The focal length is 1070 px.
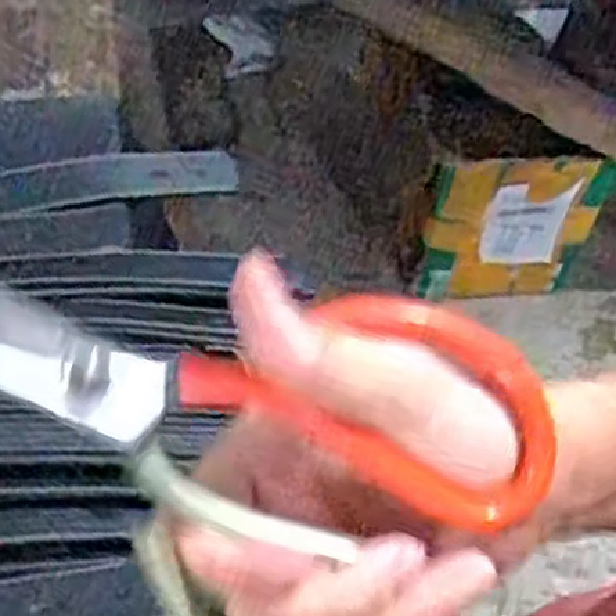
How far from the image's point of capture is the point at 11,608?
0.389 m

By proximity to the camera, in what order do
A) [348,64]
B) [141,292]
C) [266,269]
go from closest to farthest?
[266,269]
[141,292]
[348,64]

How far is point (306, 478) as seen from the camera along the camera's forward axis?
0.962 feet

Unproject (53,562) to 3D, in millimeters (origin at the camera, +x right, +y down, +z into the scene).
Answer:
(-99, 98, 404)

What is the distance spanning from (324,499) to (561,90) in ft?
3.254

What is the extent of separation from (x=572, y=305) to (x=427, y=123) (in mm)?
453

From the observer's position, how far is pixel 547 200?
141.8 centimetres

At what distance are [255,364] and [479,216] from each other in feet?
3.900

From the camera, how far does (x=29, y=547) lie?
40.8cm

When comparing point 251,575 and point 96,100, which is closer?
point 251,575

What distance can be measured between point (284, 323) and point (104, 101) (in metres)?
0.457

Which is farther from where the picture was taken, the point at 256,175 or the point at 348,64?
the point at 256,175

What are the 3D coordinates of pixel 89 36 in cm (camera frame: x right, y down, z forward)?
(-14.5, -17.9, 70.6)

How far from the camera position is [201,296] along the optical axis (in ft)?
1.962

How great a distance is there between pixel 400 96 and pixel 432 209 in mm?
218

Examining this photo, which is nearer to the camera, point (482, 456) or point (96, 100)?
point (482, 456)

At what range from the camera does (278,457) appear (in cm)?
28.9

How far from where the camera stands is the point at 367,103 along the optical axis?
127.9cm

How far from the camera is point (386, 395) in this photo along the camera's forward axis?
0.276 metres

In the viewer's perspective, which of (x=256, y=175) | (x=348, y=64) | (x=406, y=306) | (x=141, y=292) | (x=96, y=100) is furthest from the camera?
(x=256, y=175)

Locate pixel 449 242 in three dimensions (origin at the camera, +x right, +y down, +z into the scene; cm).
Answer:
(19.0, -8.7, 146.3)

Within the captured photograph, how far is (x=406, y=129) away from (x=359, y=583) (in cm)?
105.4

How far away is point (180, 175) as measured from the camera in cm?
66.0
